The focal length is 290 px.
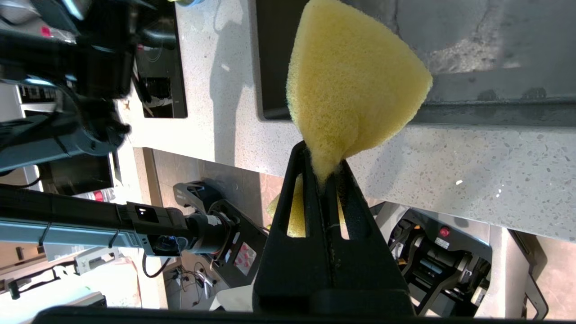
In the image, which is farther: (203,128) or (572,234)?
(203,128)

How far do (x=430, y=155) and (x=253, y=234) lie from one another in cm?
42.7

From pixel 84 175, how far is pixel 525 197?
1467mm

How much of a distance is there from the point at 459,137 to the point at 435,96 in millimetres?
225

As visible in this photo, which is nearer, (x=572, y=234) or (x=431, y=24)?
(x=572, y=234)

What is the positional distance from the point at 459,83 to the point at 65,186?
1445 mm

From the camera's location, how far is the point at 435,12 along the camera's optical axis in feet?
1.56

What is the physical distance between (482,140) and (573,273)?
1.02m

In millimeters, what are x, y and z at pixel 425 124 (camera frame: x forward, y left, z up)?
(327, -156, 45)

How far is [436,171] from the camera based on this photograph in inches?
12.85

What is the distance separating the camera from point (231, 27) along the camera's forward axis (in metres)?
0.56

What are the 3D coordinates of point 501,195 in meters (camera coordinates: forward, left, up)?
(0.285, -0.212, -0.031)

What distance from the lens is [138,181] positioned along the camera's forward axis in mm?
1174

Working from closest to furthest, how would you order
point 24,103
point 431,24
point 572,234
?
point 572,234, point 431,24, point 24,103

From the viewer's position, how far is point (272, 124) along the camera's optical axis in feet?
1.70

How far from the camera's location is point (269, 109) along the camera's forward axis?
56.0 centimetres

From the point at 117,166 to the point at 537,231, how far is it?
1437 millimetres

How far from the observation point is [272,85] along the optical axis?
0.56 m

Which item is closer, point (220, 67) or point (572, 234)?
point (572, 234)

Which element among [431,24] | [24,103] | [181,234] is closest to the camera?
[431,24]

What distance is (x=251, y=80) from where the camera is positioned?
0.54 m

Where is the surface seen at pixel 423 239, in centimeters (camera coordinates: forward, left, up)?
(102.2, -48.2, -27.0)

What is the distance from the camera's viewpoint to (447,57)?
474 millimetres
